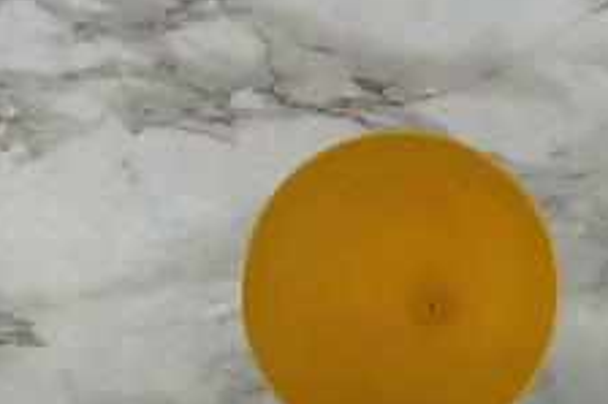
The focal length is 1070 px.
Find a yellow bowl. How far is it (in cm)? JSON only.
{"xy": [400, 264], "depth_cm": 27.7}
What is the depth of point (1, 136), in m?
0.469
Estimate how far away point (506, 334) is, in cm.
26.9
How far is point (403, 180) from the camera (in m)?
0.277
